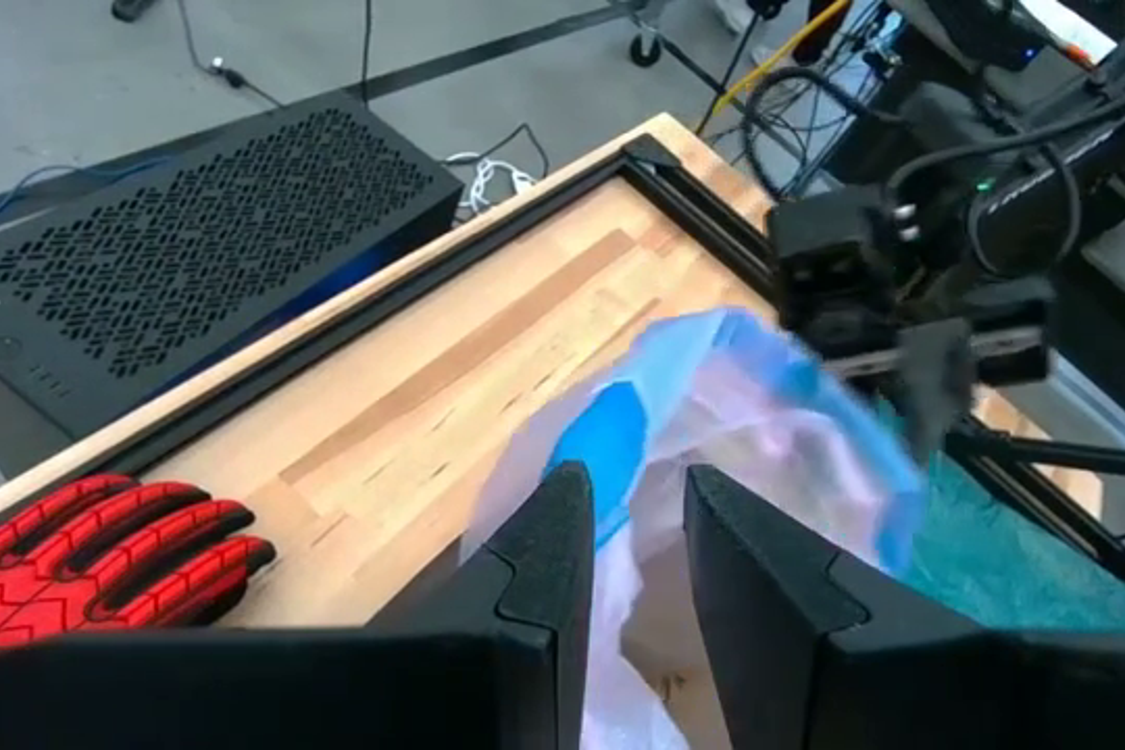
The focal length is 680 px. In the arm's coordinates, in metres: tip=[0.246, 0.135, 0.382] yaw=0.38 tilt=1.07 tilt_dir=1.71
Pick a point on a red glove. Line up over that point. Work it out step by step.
Red glove: pixel (82, 561)
Spot straight below the gripper: below the image
Gap right in the image ≈ -0.159 m
Gap up in the image ≈ 0.090 m
Image right, in the arm's axes = (cos(yaw), sin(yaw)) = (cos(0.38), sin(0.38)) = (0.929, 0.371)
Image up, in the arm's axes = (-sin(yaw), cos(yaw)) = (-0.371, 0.929)
Move = gap right * image right + gap up * image up = -0.159 * (0.929, 0.371) + 0.090 * (-0.371, 0.929) = (-0.181, 0.025) m
Goal = tip + move = (0.246, 0.135) + (-0.181, 0.025) = (0.065, 0.160) m
Length of the move = sqrt((-0.181)^2 + 0.025^2) = 0.183 m
Lined up before the move (within 0.02 m)? 0.183 >= 0.02, so no
